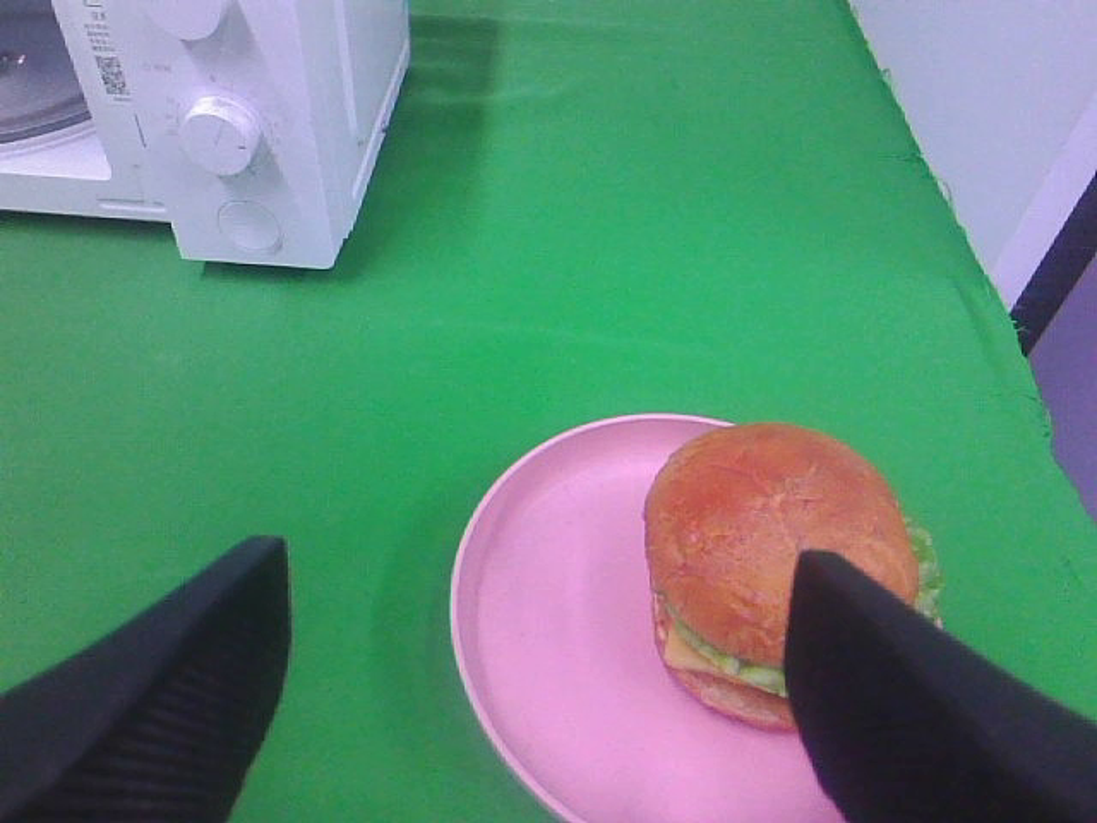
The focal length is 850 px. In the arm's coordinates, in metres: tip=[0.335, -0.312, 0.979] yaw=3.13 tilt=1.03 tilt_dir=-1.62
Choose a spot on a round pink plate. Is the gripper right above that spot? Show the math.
Round pink plate: at (566, 652)
Spot straight below the gripper: below the image
Gap right in the image ≈ 0.027 m
Gap up in the image ≈ 0.086 m
Image right, in the arm's axes = (cos(yaw), sin(yaw)) = (cos(3.13), sin(3.13)) = (-1.000, 0.012)
Image up, in the arm's axes = (-sin(yaw), cos(yaw)) = (-0.012, -1.000)
Move = gap right · image right + gap up · image up = 0.027 · (-1.000, 0.012) + 0.086 · (-0.012, -1.000) = (-0.028, -0.086) m
Goal = tip + move = (0.335, -0.312) + (-0.028, -0.086) = (0.307, -0.398) m
Length of the move = √((-0.028)² + (-0.086)²) = 0.090 m
Lined up (within 0.02 m)? 0.090 ≥ 0.02, so no
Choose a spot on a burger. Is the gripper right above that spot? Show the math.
Burger: at (772, 547)
Spot straight below the gripper: below the image
Gap right in the image ≈ 0.094 m
Gap up in the image ≈ 0.093 m
Image right, in the arm's axes = (cos(yaw), sin(yaw)) = (cos(3.13), sin(3.13)) = (-1.000, 0.012)
Image up, in the arm's axes = (-sin(yaw), cos(yaw)) = (-0.012, -1.000)
Move = gap right · image right + gap up · image up = 0.094 · (-1.000, 0.012) + 0.093 · (-0.012, -1.000) = (-0.095, -0.092) m
Goal = tip + move = (0.335, -0.312) + (-0.095, -0.092) = (0.240, -0.404) m
Length of the move = √((-0.095)² + (-0.092)²) = 0.132 m
Lined up (within 0.02 m)? 0.132 ≥ 0.02, so no
